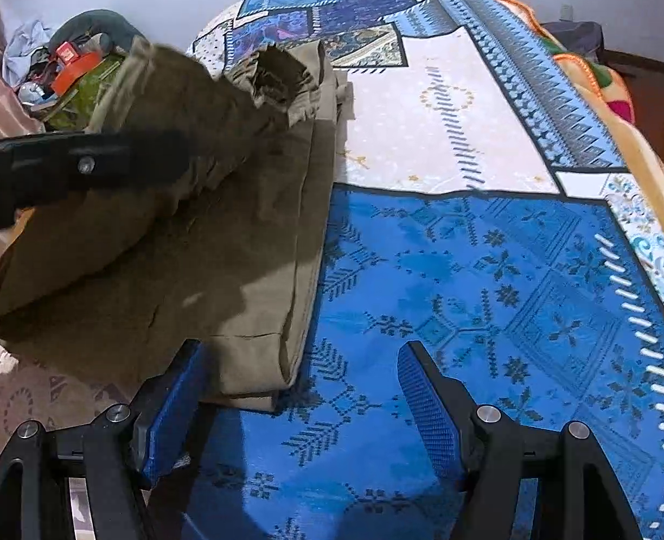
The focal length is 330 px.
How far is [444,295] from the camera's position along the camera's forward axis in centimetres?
15.7

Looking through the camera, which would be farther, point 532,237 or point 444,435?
point 532,237

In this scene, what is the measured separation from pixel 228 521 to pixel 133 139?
0.12 metres

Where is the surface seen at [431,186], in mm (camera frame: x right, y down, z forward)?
(65, -54, 207)

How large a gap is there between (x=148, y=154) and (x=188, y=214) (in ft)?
0.26

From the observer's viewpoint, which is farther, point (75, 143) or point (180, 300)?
point (180, 300)

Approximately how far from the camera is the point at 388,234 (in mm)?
182

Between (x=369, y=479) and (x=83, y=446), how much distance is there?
8.8cm

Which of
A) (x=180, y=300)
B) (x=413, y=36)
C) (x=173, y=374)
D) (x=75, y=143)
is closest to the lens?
(x=75, y=143)

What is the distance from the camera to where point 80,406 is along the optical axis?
0.352 feet

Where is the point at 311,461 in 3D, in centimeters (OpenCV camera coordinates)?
(-0.6, 6.6, 10.2)

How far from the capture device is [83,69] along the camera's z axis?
103.4cm

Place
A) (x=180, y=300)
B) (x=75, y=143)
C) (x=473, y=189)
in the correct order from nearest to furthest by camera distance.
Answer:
(x=75, y=143)
(x=180, y=300)
(x=473, y=189)

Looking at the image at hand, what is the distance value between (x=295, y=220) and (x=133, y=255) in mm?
87

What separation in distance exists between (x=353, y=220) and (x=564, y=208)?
141 mm

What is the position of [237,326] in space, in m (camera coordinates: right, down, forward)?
(-0.036, 0.022, 0.125)

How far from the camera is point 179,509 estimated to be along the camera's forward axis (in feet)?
0.28

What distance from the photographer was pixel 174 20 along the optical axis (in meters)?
1.19

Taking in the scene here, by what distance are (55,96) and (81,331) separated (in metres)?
1.72

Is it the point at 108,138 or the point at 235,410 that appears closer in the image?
the point at 108,138

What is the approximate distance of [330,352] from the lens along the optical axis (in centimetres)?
13.6

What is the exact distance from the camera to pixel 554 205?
180 millimetres

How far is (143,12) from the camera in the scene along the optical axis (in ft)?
3.63
